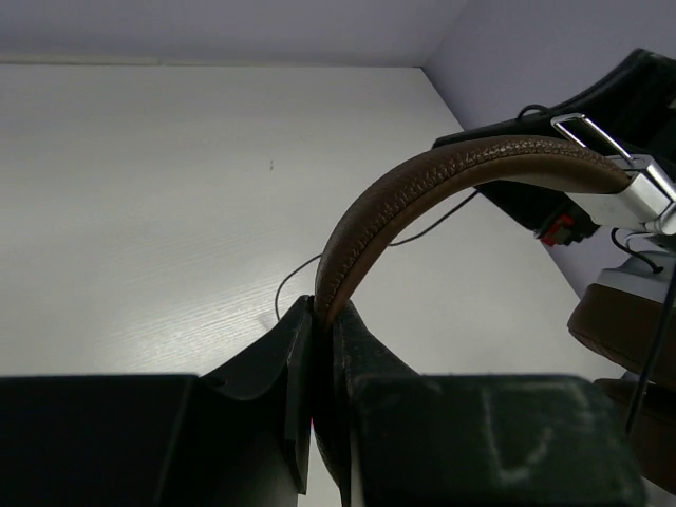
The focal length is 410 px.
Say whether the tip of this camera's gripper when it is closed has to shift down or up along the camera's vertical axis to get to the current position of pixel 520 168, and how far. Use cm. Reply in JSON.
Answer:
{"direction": "up", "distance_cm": 4.2}

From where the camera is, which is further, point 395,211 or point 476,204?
point 476,204

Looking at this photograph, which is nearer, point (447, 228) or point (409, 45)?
point (447, 228)

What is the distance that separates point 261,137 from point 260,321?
0.274 metres

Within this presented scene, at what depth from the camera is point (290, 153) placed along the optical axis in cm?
59.3

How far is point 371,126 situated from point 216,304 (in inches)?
16.67

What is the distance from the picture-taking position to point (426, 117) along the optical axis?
0.791m

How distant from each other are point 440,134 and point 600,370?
492 mm

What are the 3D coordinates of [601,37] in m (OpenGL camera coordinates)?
(0.398, 0.339, -0.624)

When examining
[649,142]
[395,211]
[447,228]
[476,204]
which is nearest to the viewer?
[395,211]

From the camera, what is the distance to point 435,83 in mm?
875

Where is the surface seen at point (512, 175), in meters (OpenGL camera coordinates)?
(0.050, 0.024, -0.120)

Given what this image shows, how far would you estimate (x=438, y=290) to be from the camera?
0.590 metres

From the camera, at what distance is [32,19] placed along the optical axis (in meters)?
0.465

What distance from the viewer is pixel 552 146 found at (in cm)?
11.9

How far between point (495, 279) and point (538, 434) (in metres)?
0.668

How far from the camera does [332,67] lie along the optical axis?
2.424 feet

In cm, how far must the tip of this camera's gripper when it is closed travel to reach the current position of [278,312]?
32.8

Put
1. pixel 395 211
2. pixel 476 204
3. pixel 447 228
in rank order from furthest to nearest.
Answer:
pixel 476 204
pixel 447 228
pixel 395 211

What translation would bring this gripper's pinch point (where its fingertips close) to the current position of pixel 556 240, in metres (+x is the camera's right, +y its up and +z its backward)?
(0.127, 0.027, -0.081)

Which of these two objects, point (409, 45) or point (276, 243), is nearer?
point (276, 243)

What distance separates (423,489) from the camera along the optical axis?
2.9 centimetres

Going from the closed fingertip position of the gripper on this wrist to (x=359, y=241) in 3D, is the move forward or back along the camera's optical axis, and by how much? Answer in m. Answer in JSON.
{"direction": "back", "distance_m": 0.034}

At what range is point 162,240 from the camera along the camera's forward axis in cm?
44.7

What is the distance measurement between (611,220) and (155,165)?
47.5 centimetres

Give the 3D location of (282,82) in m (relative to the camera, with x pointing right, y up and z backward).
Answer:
(-0.094, 0.283, -0.659)

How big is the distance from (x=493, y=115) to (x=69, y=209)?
0.721 meters
